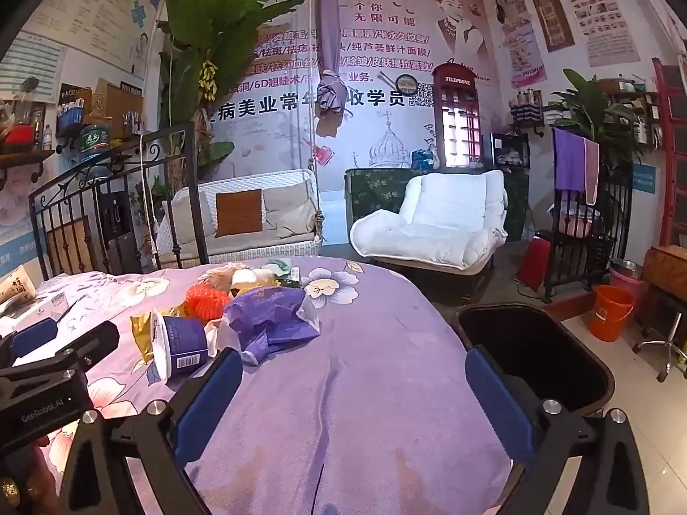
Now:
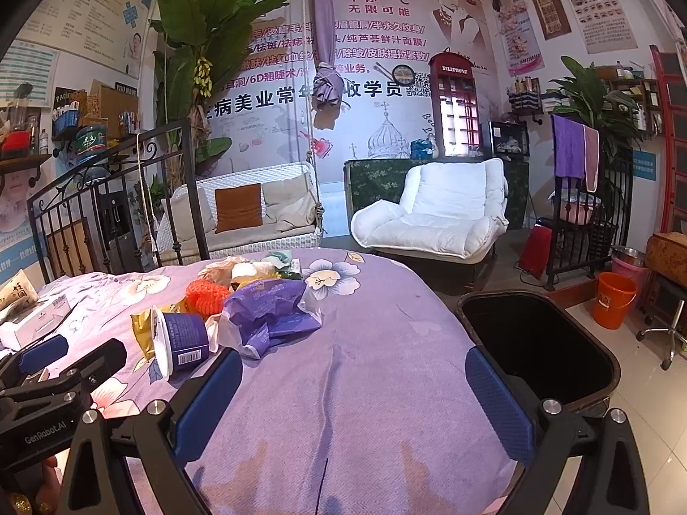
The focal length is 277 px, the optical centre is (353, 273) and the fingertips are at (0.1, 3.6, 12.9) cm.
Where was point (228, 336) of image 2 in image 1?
[227, 342]
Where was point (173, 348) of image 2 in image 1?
[173, 352]
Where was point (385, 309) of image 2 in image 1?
[383, 320]
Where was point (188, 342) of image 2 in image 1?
[187, 346]
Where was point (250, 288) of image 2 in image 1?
[250, 295]
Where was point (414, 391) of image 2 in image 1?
[409, 401]
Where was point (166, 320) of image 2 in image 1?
[166, 323]
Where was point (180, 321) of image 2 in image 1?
[179, 325]
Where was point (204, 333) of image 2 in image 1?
[203, 338]
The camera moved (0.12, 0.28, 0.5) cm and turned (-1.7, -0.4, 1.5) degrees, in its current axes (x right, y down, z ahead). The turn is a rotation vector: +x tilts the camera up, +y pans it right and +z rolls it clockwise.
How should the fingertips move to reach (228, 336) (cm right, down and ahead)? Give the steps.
Same point in image 1: (227, 342)
Lens distortion: too large to triangulate
Depth ≈ 28.4 cm
Right of the camera ≈ -14.2 cm
Down from the camera ≈ 7.2 cm
Offset = (right, down, depth) − fingertips = (-14.2, 7.2, 28.4) − (0.1, 3.6, 12.9) = (-14.3, 3.6, 15.5) cm
If I closed now, would that point be between the fingertips? no
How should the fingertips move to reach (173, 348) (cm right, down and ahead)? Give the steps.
Same point in image 1: (173, 352)
Lens distortion: too large to triangulate
Depth ≈ 24.5 cm
Right of the camera ≈ -19.5 cm
Down from the camera ≈ 8.1 cm
Offset = (right, down, depth) − fingertips = (-19.5, 8.1, 24.5) − (0.1, 3.6, 12.9) = (-19.6, 4.5, 11.6) cm
If I closed now, would that point be between the fingertips? no
